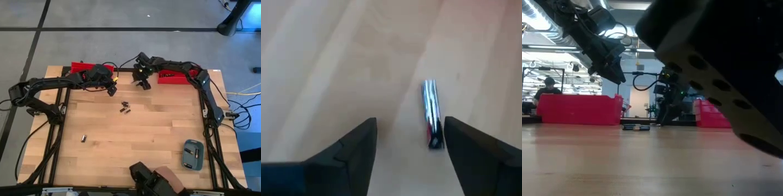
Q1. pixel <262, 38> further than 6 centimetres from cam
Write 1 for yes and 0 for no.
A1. 1

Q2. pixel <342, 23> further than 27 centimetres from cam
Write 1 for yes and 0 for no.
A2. 0

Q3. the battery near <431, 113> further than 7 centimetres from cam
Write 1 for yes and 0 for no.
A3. 1

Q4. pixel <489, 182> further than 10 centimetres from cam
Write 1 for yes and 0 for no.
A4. 0

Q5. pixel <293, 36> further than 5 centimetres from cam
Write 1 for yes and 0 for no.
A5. 1

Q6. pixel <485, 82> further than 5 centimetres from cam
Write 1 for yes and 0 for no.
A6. 1

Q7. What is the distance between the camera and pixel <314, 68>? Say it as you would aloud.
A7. twelve centimetres

